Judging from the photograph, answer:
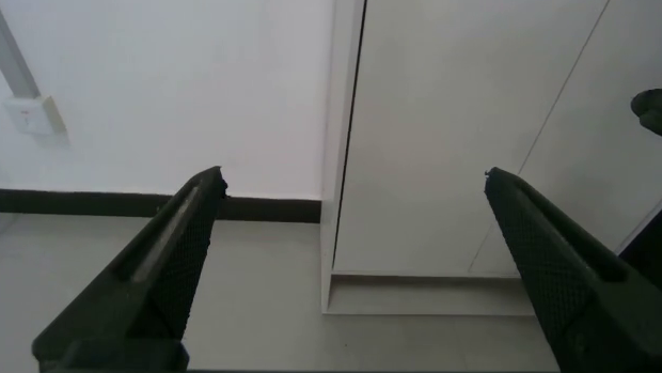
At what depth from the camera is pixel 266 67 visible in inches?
23.79

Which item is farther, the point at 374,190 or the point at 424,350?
the point at 424,350

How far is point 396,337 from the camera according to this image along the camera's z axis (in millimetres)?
622

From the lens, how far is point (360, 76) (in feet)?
1.199

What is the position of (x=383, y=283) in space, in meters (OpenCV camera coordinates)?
(0.102, 0.189, 0.677)

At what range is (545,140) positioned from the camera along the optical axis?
16.62 inches

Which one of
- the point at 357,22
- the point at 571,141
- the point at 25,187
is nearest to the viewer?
the point at 357,22

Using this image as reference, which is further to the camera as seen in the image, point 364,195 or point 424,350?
point 424,350

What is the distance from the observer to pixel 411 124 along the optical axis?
1.324 feet

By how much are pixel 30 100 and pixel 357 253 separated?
61.8 centimetres

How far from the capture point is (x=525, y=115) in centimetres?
40.3

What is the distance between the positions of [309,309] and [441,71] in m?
0.470

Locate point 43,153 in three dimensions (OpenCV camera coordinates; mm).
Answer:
(-562, -65, 670)

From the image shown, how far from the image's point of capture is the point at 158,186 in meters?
0.725

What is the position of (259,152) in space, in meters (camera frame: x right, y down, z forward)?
(-0.142, -0.068, 0.694)

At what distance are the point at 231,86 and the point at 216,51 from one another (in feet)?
0.198

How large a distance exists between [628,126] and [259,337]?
609mm

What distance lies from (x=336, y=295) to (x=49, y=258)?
1.864 feet

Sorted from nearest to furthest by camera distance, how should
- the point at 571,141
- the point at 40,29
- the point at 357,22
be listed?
the point at 357,22
the point at 571,141
the point at 40,29

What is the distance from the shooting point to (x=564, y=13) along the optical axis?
34.3 cm

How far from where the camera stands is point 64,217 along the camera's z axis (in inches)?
29.21

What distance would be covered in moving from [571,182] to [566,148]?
60 mm

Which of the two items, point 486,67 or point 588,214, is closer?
point 486,67
